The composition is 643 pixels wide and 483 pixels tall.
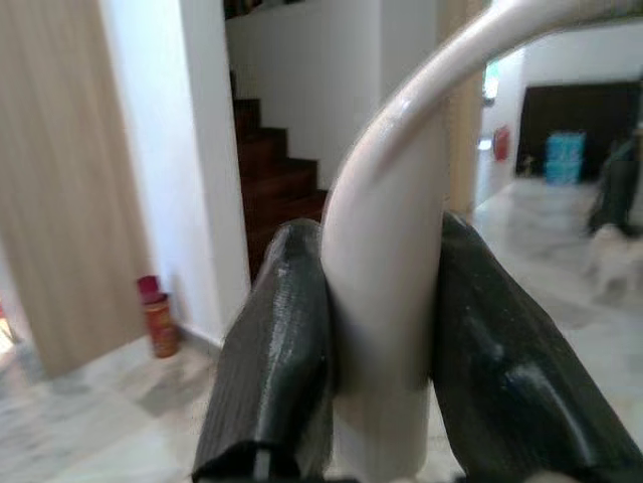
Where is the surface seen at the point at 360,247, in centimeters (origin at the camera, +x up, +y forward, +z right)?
(-0.2, 6.3, 0.6)

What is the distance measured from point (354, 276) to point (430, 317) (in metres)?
0.015

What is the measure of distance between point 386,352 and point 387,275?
15mm

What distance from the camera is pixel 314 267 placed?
6.8 centimetres

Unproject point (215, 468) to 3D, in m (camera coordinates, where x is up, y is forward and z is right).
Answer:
(-0.047, 0.081, -0.022)

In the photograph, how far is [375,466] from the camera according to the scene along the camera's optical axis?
0.081 meters

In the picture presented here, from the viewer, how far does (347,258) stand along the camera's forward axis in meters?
0.064

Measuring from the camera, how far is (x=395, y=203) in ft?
0.199

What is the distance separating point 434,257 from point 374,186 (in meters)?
0.016

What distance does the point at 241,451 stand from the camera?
0.080m

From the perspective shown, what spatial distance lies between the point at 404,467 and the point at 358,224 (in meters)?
0.058

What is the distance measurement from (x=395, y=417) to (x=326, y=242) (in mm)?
38

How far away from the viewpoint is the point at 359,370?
0.241 ft

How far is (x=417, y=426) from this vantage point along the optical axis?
8.2 cm

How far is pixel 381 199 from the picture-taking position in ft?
0.198

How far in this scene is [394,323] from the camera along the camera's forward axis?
0.067 m

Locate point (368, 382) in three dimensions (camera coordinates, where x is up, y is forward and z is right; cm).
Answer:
(-2.7, 7.4, 0.8)
